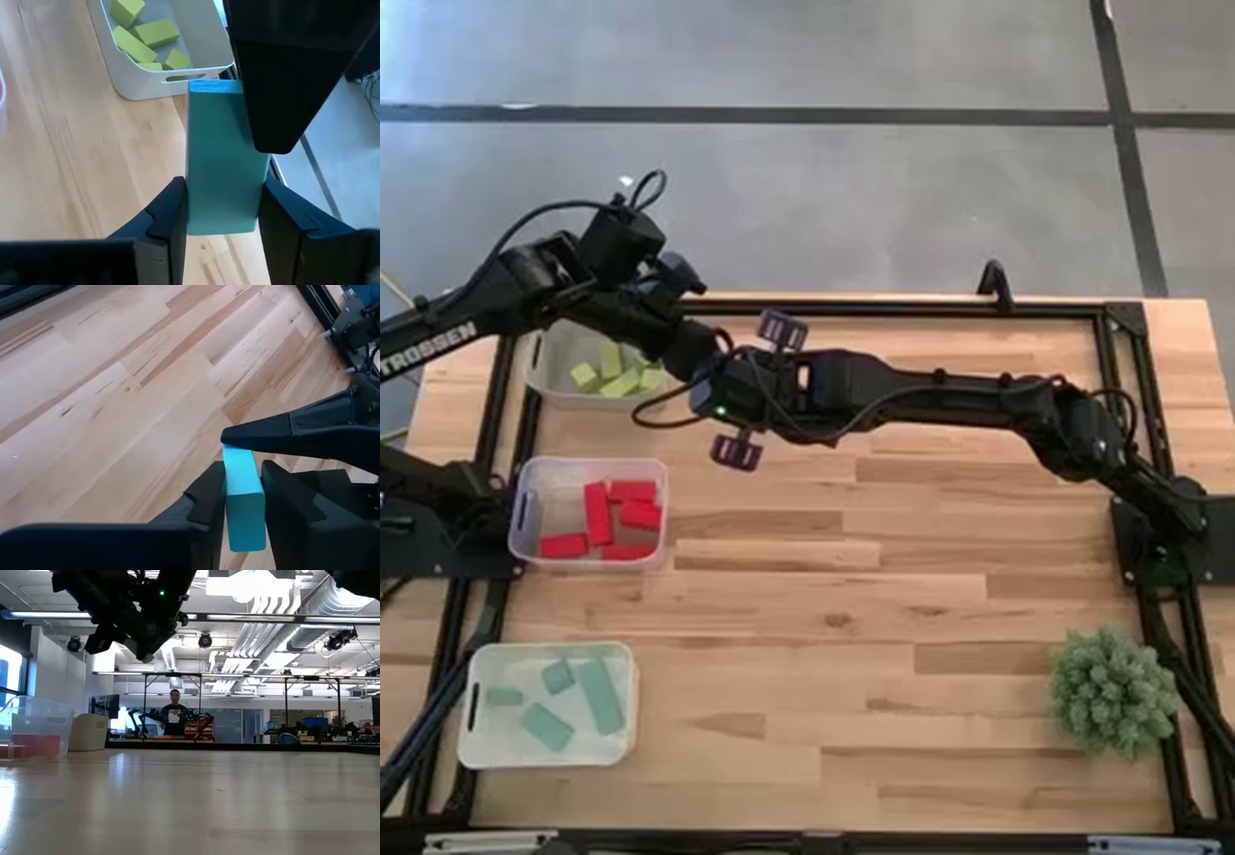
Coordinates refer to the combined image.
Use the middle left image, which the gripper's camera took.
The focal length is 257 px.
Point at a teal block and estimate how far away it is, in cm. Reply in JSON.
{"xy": [243, 492], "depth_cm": 9.2}
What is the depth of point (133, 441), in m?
0.30
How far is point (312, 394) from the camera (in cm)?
51.0
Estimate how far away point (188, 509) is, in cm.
6.5
